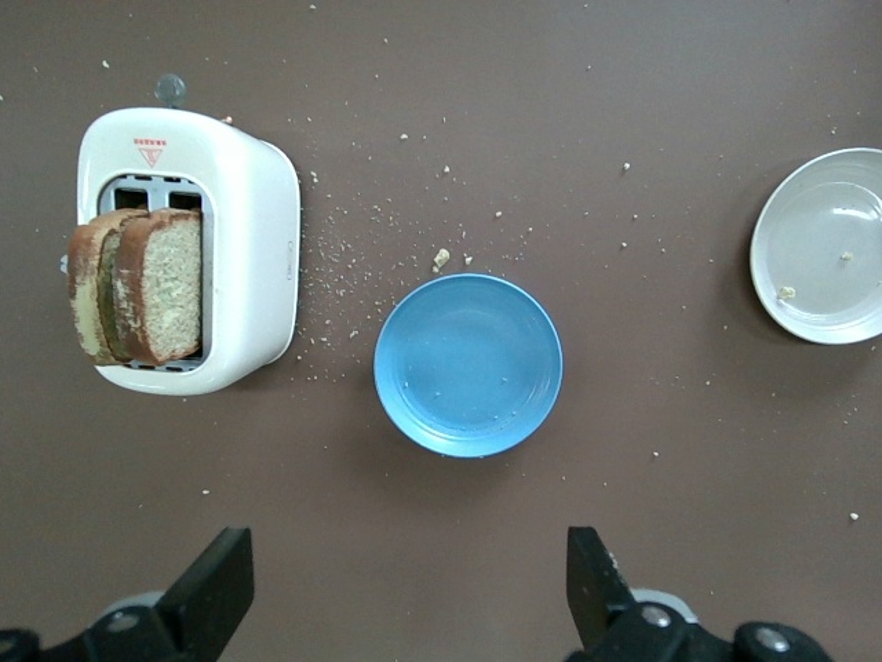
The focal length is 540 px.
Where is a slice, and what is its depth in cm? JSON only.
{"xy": [157, 269], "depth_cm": 35.5}
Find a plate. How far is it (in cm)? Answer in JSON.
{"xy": [466, 357], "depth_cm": 57.9}
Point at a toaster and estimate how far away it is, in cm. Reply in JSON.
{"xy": [145, 157], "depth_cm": 39.2}
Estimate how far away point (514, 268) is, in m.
0.567
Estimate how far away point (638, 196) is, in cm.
55.3
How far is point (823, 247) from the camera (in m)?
0.542
